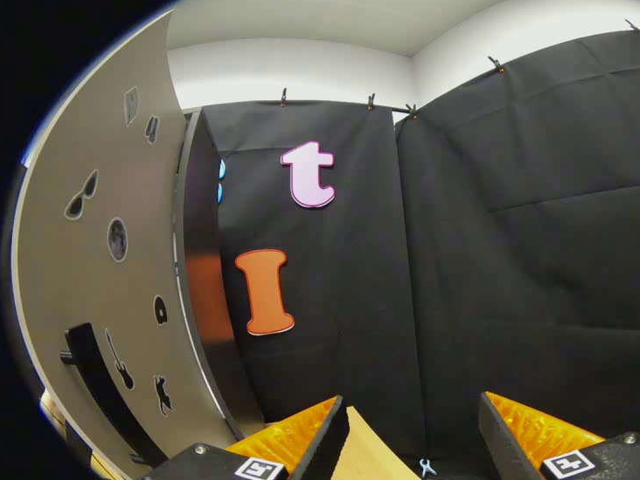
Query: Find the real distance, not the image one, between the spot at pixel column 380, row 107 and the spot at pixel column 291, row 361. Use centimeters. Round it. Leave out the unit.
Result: 59
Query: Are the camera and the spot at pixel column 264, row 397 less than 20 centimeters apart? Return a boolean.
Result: False
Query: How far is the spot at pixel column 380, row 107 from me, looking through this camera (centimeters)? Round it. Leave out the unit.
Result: 54
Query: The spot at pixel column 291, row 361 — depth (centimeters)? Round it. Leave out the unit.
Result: 42
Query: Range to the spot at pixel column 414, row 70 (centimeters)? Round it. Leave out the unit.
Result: 85
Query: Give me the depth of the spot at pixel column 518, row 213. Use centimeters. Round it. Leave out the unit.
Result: 30
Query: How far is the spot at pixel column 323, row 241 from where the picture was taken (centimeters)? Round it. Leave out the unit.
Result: 47
